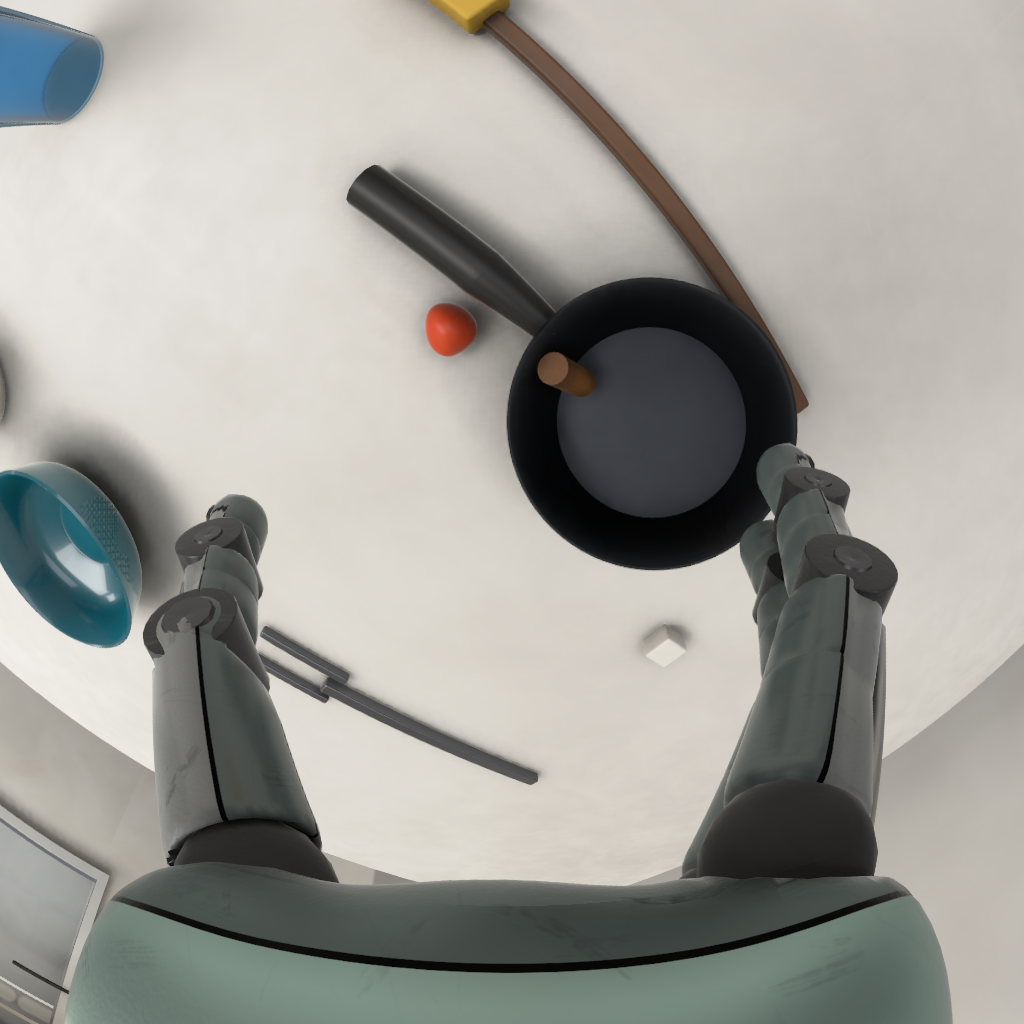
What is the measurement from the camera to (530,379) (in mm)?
209

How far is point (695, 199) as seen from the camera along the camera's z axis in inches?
7.51

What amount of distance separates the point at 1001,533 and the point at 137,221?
66.5 cm

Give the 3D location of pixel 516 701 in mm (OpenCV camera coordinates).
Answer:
(3, 147, 370)

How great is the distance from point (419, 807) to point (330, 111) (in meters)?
0.59

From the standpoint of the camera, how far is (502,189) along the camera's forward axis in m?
0.19

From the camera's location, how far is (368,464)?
264mm

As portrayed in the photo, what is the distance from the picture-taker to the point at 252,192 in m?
0.18

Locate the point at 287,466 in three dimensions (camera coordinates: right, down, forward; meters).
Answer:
(-0.127, -0.026, 0.264)

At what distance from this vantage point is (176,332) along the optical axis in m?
0.22

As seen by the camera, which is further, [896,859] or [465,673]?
[896,859]

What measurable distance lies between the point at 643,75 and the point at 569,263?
0.10 meters

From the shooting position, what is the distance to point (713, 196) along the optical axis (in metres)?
0.19

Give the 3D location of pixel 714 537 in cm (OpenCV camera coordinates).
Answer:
(8.6, 1.1, 20.1)

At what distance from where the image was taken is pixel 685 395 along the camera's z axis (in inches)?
8.75

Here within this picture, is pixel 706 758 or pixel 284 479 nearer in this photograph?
pixel 284 479

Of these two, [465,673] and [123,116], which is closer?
[123,116]

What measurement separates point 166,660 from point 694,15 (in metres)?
0.30

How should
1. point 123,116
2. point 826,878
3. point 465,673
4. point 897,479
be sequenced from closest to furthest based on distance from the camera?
point 826,878 < point 123,116 < point 897,479 < point 465,673

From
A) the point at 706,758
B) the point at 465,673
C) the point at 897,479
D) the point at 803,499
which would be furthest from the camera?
the point at 706,758

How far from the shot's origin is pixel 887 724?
0.43m

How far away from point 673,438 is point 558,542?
0.314ft

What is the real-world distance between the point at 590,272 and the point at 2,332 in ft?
1.28
